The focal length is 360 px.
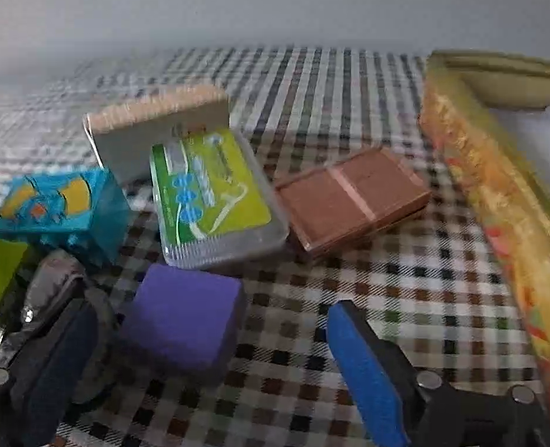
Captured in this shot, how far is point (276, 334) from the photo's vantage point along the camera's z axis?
0.554ft

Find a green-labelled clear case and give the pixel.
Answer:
(211, 202)

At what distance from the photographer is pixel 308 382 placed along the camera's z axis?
0.498 ft

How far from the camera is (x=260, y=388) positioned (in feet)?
0.497

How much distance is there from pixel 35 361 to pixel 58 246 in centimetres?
11.6

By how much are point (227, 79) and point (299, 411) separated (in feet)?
1.025

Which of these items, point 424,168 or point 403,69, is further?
point 403,69

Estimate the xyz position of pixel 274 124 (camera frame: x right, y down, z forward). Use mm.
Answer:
(1, -79, 288)

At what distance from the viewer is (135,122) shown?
0.221 m

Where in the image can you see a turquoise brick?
(65,209)

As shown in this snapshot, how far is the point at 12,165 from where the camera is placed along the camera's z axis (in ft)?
0.923

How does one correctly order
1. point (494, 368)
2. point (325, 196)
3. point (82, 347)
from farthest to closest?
point (325, 196) → point (494, 368) → point (82, 347)

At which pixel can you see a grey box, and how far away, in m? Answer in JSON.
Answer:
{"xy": [158, 132], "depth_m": 0.231}

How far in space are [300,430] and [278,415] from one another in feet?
0.040

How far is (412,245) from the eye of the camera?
0.654 ft

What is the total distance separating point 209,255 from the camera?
17.0 centimetres

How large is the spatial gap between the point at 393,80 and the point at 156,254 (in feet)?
0.904

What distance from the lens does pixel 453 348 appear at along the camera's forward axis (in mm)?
156

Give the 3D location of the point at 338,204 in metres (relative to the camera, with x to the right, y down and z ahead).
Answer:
(0.037, -0.011, 0.210)

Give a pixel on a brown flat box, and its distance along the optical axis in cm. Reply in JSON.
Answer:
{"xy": [350, 199], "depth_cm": 21.3}

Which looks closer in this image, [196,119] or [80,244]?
[80,244]

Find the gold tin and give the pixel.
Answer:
[512, 214]

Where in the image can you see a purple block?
[183,321]
